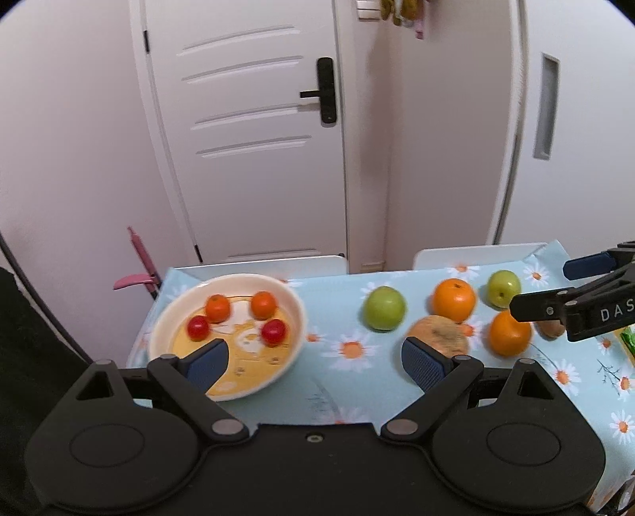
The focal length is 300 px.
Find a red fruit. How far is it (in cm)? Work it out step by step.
Location: (274, 330)
Edge pixels: (263, 340), (285, 324)
Size in pixels = sqrt((285 - 263)^2 + (340 - 324)^2) = 27 px
Physical size ≈ 3.2 cm
Distance = focal length * physical size / size in pixels = 300 * 3.2 / 27 = 35.6 cm
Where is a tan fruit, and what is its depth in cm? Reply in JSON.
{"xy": [441, 334], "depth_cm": 27.2}
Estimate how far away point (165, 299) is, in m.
0.381
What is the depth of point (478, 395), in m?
0.085
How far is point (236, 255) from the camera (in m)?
1.469
